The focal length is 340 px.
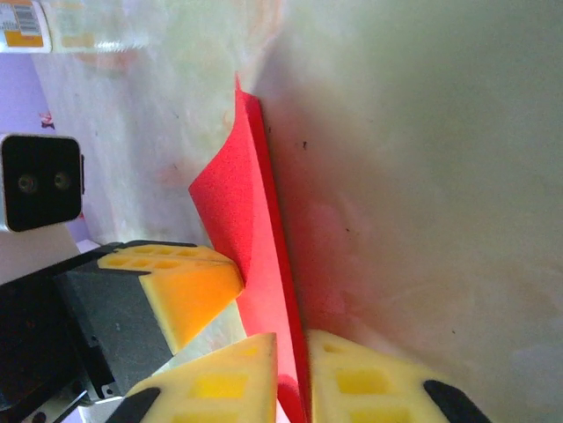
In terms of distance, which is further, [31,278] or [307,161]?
[31,278]

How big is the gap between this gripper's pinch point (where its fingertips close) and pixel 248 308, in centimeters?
6.5

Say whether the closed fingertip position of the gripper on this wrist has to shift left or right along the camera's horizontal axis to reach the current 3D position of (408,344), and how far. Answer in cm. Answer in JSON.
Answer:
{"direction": "right", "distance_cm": 3.2}

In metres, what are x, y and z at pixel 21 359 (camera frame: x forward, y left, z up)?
(0.132, 0.102, -0.058)

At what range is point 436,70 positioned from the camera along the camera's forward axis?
0.066 metres

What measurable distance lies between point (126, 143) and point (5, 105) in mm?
510

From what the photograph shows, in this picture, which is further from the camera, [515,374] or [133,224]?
[133,224]

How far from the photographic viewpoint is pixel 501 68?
0.058 m

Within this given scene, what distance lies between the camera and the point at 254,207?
127 mm

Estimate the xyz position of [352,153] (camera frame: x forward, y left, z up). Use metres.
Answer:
(0.089, -0.018, 0.015)

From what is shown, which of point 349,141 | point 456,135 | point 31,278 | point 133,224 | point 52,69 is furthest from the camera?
point 52,69

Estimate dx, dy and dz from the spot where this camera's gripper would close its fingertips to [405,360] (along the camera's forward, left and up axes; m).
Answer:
(0.002, -0.032, -0.005)

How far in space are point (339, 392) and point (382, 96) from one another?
0.062 meters

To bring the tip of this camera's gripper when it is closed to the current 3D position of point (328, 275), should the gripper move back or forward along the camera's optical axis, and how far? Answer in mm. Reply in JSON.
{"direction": "forward", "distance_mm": 17}

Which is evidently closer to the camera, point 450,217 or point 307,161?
point 450,217

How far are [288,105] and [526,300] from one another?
0.250 feet

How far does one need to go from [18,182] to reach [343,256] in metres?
0.141

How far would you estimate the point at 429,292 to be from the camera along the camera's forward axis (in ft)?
0.270

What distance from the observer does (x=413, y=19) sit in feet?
0.220

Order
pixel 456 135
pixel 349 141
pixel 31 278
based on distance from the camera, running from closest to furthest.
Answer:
pixel 456 135 → pixel 349 141 → pixel 31 278

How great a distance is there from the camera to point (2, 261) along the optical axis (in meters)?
0.145

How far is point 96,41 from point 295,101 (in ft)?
0.704

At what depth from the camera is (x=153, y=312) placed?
134mm

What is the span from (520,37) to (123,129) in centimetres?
24.8

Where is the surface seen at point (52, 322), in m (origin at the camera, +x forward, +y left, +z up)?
(0.146, 0.100, -0.047)

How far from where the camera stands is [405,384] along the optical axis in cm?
6.3

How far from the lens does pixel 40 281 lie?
0.144 m
